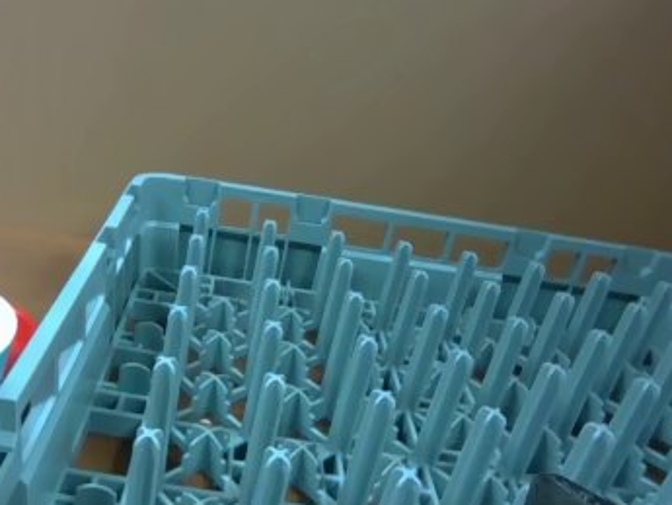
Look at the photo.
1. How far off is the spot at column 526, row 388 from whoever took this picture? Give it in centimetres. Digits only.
45.7
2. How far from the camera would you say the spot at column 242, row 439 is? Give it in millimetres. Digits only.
353
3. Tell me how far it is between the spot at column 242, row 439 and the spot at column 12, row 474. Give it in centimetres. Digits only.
14.4
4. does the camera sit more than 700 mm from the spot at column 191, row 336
nope
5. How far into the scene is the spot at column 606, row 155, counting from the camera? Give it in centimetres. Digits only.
63.7
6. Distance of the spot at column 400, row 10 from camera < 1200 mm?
yep
